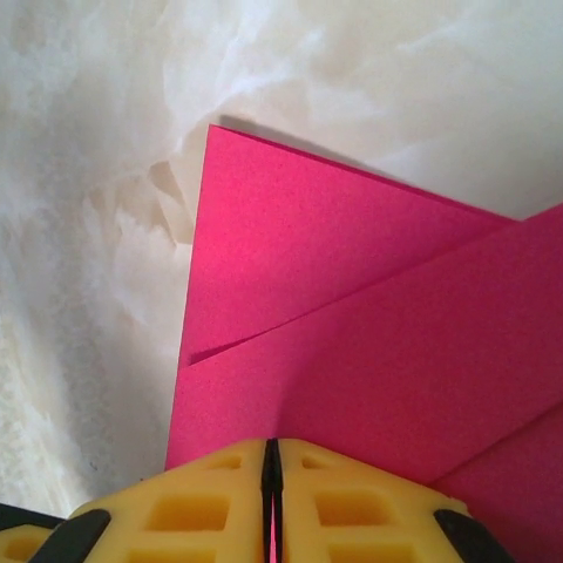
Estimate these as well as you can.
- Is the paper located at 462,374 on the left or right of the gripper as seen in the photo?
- Right.
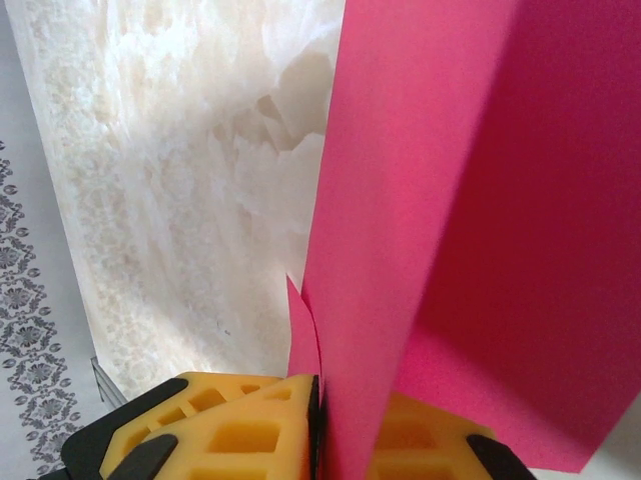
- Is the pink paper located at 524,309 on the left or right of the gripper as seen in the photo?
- Right.
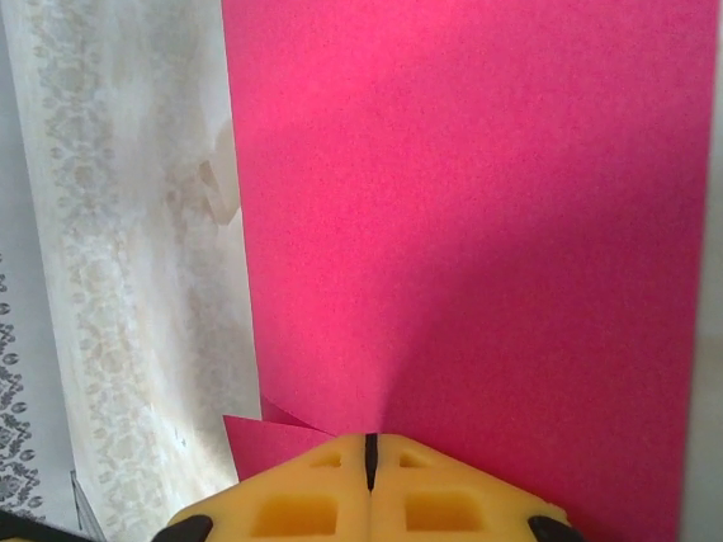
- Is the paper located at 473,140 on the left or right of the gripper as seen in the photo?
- Right.
